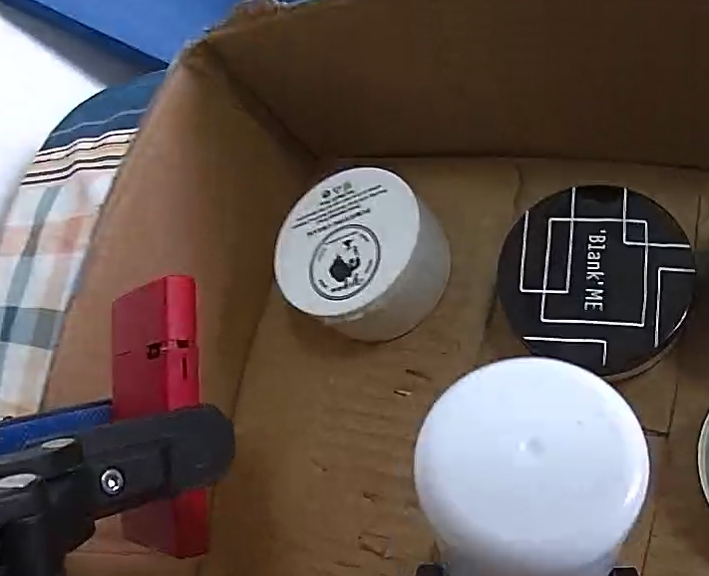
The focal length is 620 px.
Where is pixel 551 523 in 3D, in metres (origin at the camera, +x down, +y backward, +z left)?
(0.033, -0.078, -0.027)

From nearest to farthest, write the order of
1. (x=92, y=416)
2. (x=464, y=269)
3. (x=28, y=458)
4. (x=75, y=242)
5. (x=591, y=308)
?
(x=28, y=458) < (x=92, y=416) < (x=591, y=308) < (x=464, y=269) < (x=75, y=242)

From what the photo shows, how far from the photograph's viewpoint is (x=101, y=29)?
0.590 m

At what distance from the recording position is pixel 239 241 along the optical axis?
28.7 cm

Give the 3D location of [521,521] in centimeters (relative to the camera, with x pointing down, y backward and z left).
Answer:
(3.3, -8.0, -2.3)

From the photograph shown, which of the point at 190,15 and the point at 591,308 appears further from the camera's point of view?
the point at 190,15

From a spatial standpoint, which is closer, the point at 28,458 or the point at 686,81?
the point at 28,458

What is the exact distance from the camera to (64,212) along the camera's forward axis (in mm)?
458

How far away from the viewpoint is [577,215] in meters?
0.214

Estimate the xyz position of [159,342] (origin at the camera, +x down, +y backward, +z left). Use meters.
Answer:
(0.011, -0.145, 0.048)

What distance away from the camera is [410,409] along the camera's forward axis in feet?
0.795

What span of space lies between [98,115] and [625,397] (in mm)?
485

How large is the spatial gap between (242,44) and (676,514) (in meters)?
0.251

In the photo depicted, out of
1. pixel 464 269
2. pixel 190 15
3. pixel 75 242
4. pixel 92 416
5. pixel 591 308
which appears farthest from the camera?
pixel 190 15

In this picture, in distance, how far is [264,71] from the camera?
26.3 centimetres

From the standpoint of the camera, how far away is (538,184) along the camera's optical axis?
0.255 metres

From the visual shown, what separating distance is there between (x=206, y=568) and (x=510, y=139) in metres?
0.237

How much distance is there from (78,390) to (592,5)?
222 mm

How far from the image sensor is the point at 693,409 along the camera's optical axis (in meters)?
0.189

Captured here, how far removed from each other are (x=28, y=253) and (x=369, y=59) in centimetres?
36.6

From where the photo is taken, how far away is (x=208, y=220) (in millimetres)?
270

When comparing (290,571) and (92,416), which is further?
(290,571)

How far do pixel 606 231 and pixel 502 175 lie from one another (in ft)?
0.229
